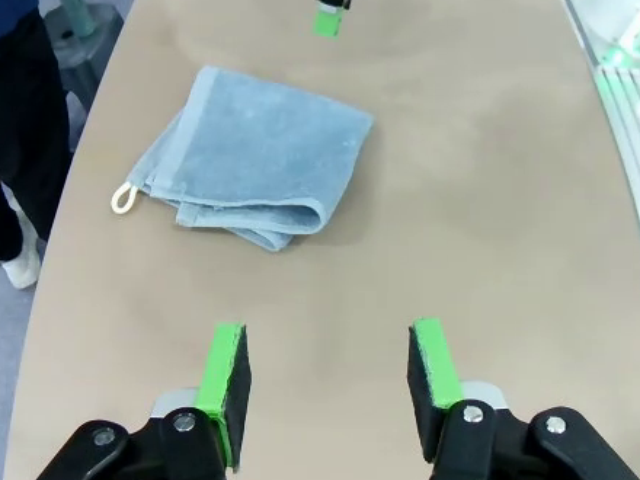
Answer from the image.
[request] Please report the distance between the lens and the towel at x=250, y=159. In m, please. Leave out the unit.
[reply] 0.520
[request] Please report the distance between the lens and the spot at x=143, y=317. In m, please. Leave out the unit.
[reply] 0.448
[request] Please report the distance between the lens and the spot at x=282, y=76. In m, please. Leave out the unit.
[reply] 0.574
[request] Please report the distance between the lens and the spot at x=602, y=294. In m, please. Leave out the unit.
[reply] 0.454
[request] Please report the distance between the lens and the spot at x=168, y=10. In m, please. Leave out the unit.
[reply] 0.632
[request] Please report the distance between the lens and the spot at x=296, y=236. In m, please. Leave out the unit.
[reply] 0.485
